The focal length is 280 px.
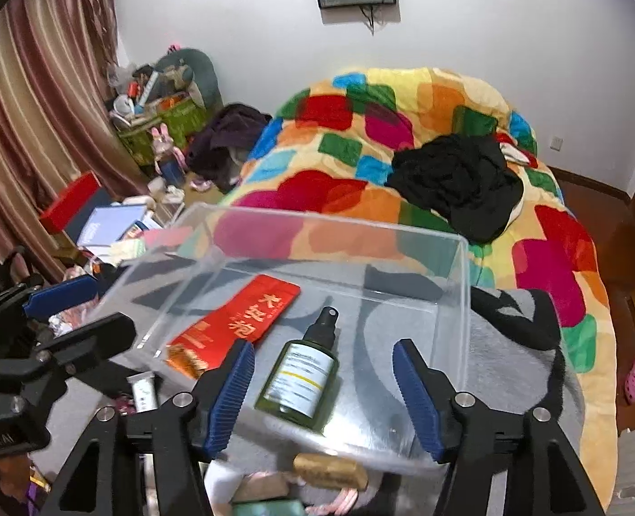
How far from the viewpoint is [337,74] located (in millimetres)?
1349

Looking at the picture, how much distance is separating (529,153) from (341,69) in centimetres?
117.1

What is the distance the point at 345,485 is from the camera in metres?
0.12

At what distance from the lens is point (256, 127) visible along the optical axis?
0.88 metres

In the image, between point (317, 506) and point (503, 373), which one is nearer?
point (317, 506)

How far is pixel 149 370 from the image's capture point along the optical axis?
0.670 ft

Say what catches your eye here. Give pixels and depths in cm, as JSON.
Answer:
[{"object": "red packet", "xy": [237, 324], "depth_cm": 22.3}, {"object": "dark green spray bottle", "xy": [302, 378], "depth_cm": 15.3}]

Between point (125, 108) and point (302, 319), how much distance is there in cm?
200.3

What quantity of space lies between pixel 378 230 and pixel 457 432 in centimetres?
16.3

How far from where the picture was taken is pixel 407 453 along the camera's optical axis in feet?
0.47

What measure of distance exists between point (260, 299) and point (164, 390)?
0.12 meters

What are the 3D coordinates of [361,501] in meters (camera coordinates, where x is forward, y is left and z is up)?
(0.121, -0.027, -0.150)

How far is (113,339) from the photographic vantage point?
0.310 ft

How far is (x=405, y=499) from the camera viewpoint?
0.12 metres

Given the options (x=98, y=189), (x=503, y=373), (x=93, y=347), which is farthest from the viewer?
(x=98, y=189)

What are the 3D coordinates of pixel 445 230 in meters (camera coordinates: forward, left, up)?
(0.464, -0.230, 0.053)

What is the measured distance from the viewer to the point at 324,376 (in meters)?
0.16

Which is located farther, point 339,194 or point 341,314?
point 339,194
